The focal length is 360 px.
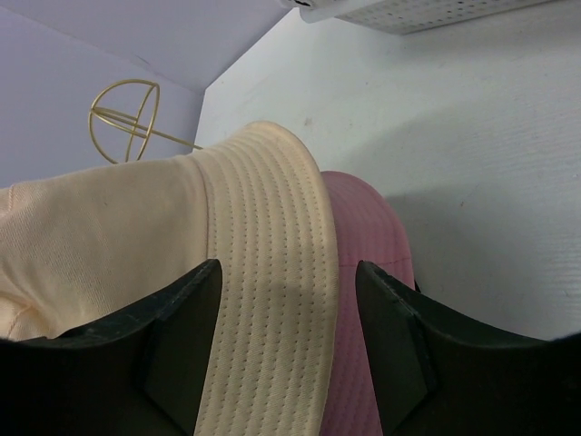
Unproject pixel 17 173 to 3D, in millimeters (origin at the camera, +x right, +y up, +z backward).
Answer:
(-558, 88, -728)

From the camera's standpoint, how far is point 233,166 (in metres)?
0.203

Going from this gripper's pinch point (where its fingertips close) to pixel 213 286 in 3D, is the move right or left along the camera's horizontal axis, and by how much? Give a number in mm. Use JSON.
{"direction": "left", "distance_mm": 26}

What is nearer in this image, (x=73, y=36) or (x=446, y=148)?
(x=446, y=148)

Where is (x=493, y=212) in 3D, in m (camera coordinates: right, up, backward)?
(0.152, 0.003, -0.264)

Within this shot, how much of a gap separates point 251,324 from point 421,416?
3.75 inches

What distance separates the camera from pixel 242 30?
723mm

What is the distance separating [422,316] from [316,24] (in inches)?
22.45

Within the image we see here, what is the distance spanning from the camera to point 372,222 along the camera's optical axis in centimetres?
22.2

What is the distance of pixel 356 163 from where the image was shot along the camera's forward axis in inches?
15.72

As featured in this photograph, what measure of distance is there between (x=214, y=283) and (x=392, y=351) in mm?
71

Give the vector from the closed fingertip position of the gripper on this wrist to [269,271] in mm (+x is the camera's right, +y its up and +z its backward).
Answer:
(-6, -6, -16)

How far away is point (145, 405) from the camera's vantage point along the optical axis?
7.6cm

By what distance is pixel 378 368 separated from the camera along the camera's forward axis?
109mm

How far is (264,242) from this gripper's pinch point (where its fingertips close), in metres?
0.025

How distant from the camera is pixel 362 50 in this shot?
0.443m

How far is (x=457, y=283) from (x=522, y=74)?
168 millimetres

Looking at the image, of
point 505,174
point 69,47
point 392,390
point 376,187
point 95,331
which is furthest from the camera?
point 69,47

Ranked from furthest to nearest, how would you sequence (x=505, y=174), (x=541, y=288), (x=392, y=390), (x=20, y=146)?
(x=20, y=146), (x=505, y=174), (x=541, y=288), (x=392, y=390)

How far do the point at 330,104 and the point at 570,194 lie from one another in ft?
0.995

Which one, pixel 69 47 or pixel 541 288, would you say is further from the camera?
pixel 69 47

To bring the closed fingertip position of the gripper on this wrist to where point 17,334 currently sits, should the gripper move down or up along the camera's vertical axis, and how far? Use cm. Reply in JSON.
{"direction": "down", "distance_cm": 3.2}

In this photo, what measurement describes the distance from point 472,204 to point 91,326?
276mm

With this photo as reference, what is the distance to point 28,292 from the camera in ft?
0.495

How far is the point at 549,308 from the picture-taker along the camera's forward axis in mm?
220

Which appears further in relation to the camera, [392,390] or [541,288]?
[541,288]

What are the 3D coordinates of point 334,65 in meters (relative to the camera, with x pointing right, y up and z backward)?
(0.063, 0.206, -0.485)
